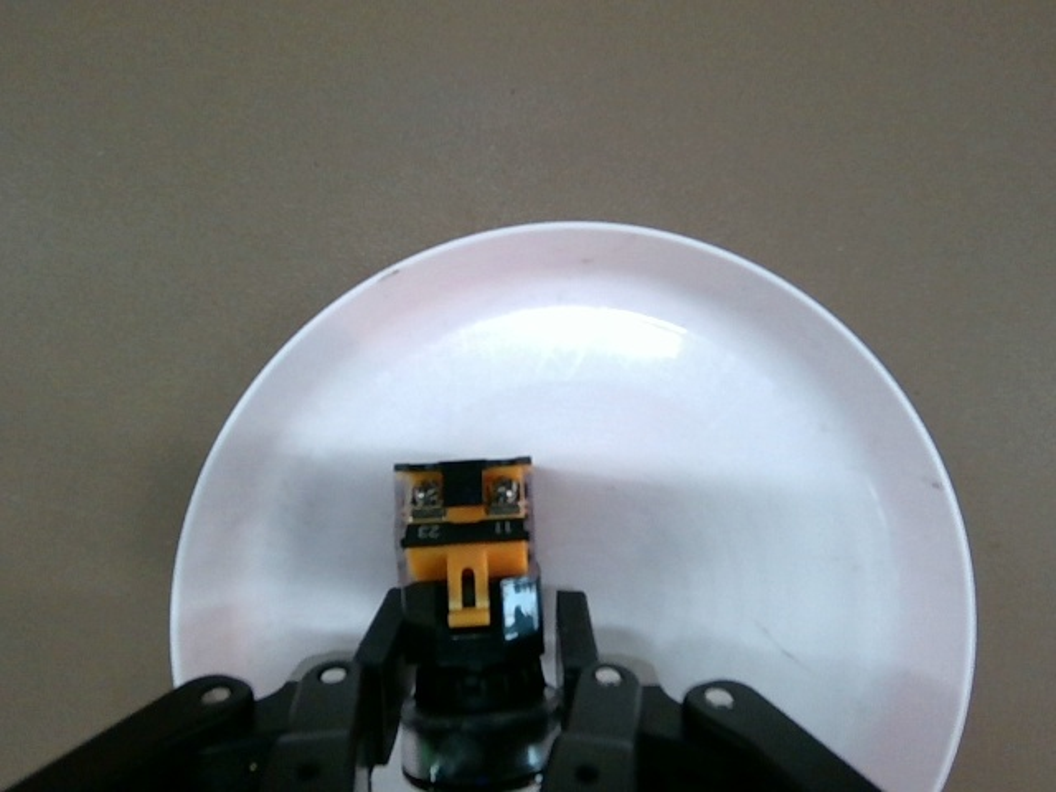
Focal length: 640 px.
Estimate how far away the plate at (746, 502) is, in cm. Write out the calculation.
Real size ~ 17.0 cm
Edge pixels: (225, 427), (964, 538)
Apparent size = sqrt((964 - 225)**2 + (538 - 427)**2) = 747 px
Depth = focal length * real size / apparent size = 640 * 17.0 / 747 = 14.6 cm
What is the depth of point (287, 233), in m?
0.17
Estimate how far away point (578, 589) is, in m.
0.15
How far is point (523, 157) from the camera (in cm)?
16.6
